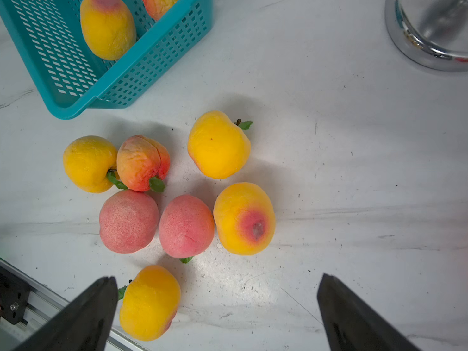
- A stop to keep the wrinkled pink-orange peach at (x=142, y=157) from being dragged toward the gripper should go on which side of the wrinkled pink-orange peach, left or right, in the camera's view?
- right
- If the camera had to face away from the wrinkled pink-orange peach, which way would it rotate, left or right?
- right
